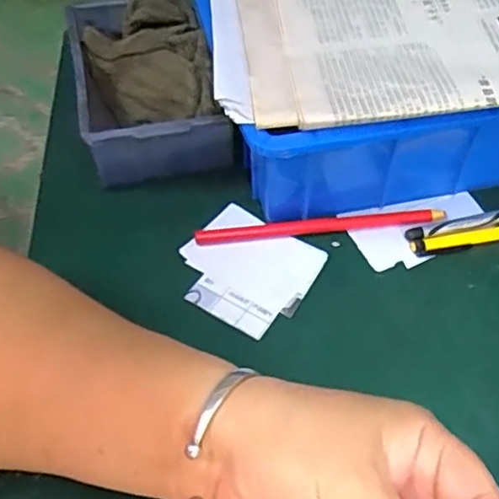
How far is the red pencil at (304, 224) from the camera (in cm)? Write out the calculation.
Edge pixels: (193, 239), (446, 213)
Real size parallel to the image plane ≈ 17.0 cm
Size in the image = √((446 - 193)² + (239 - 213)²) = 254 px
Focal length ≈ 590 px
Depth = focal length · real size / size in the image = 590 · 17.0 / 254 = 39.5 cm
